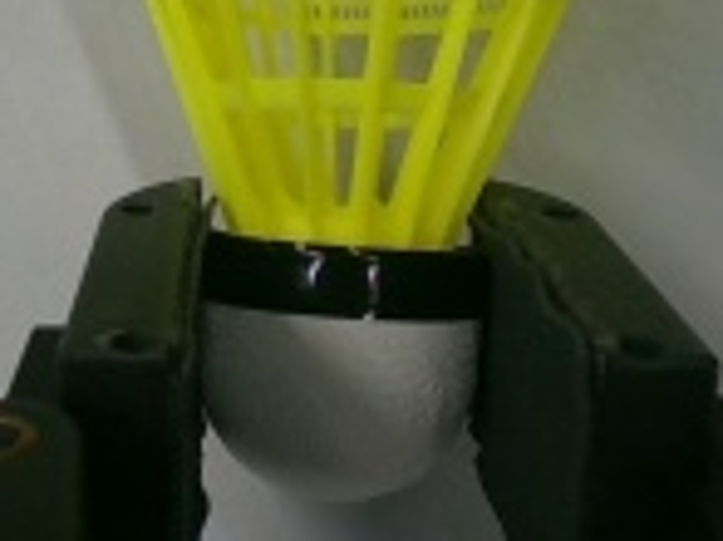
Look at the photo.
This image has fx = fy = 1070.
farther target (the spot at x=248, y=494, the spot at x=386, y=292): the spot at x=248, y=494
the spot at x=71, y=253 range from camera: 4.9 inches
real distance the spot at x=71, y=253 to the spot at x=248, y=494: 1.4 inches
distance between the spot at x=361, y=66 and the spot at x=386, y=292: 0.6 inches
